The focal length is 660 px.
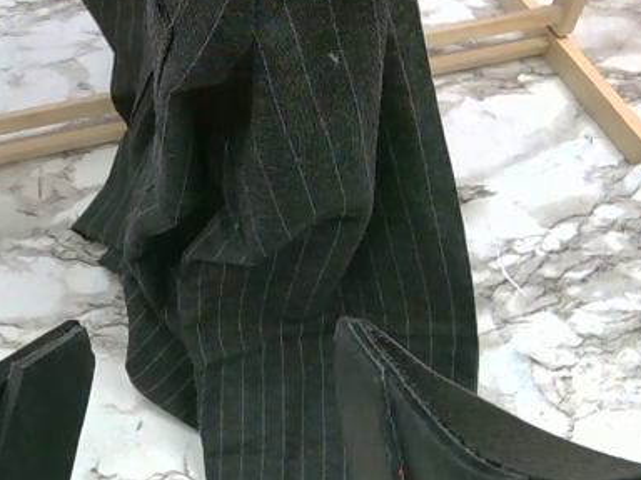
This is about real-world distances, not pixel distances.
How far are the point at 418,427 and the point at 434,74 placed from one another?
1.711 feet

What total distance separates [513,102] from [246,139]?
412 mm

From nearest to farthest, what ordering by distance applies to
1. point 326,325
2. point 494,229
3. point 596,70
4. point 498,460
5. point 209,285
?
point 498,460
point 209,285
point 326,325
point 494,229
point 596,70

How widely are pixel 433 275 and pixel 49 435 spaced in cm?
22.8

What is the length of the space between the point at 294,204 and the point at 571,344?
0.285 m

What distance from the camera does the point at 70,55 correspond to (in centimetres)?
56.1

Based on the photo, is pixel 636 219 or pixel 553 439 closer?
pixel 553 439

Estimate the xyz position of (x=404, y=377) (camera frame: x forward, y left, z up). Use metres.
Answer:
(0.106, -0.013, -0.022)

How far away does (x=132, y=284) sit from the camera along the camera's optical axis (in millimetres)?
351

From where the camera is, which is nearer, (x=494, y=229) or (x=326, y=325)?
(x=326, y=325)

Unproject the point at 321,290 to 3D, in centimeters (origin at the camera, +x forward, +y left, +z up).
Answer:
(31.2, 0.0, -2.4)

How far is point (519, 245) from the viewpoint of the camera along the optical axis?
48.0cm

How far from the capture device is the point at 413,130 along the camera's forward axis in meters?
0.251

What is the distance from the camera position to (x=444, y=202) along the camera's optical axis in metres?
0.282

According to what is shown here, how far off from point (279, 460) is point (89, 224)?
0.210 m

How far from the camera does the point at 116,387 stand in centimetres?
39.0

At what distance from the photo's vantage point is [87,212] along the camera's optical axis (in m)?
0.450

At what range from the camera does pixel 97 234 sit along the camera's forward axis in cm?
43.9

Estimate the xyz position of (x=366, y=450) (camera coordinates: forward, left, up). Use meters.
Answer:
(0.115, -0.008, -0.037)

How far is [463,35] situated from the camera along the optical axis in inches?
21.59

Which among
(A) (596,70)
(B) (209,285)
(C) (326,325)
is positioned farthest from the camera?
(A) (596,70)

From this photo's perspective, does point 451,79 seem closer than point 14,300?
No

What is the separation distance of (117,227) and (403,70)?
0.866ft
